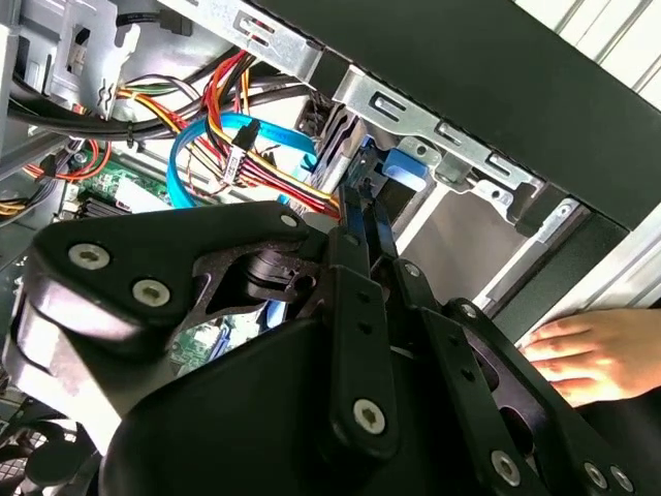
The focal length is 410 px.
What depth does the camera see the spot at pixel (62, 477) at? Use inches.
It's about 12.2 in away.

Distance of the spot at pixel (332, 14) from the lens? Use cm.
11.5 cm or so.

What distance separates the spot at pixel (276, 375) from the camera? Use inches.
Close to 2.9 in.

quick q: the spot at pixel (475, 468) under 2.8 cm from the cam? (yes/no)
no

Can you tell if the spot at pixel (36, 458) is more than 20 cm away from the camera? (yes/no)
yes

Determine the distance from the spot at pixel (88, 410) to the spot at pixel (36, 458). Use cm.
~33.7 cm

